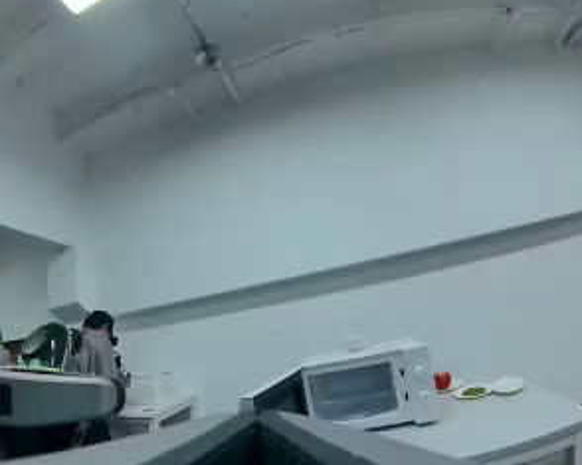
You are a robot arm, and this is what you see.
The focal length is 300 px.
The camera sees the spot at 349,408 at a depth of 3.1 ft.
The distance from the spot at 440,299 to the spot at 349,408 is 4.3 ft.
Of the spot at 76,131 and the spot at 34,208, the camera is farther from the spot at 76,131.
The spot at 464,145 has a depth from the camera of 6.8 ft.
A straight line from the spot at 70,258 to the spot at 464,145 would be 11.0 ft long.
